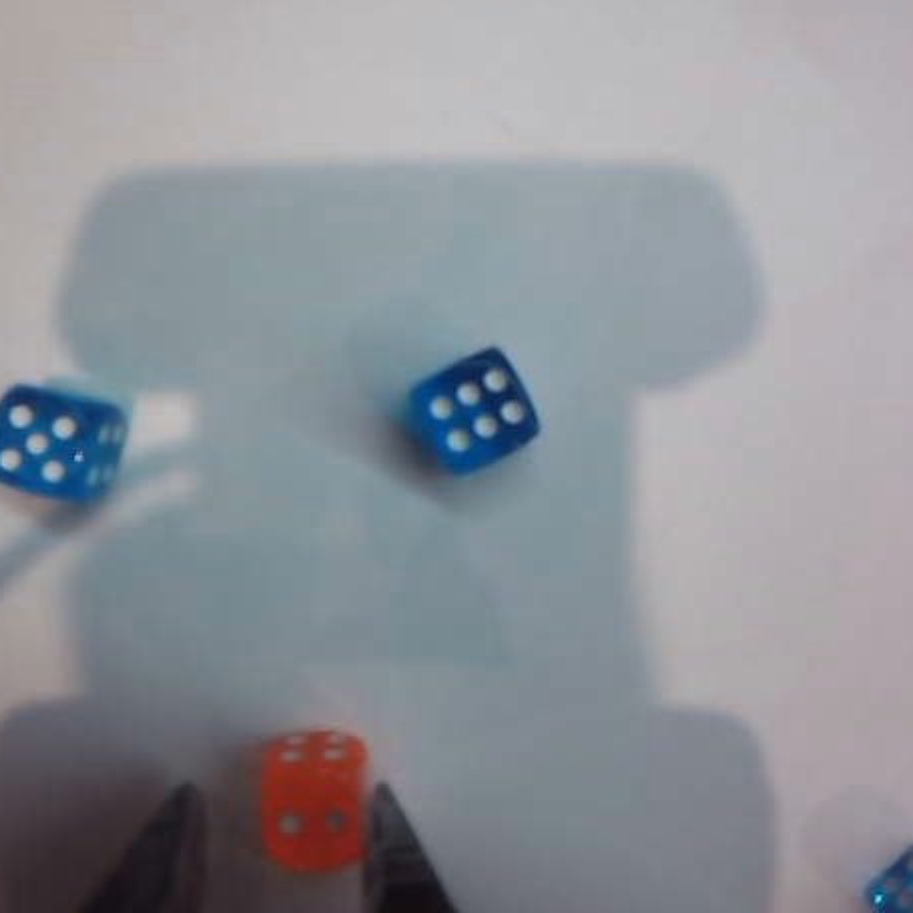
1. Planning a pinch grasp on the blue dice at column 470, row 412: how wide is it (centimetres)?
1.3 centimetres
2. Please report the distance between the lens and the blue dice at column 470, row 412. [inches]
4.0 inches
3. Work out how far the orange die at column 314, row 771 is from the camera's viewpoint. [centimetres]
10.2 centimetres
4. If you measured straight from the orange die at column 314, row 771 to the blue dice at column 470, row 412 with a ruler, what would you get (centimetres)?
4.4 centimetres
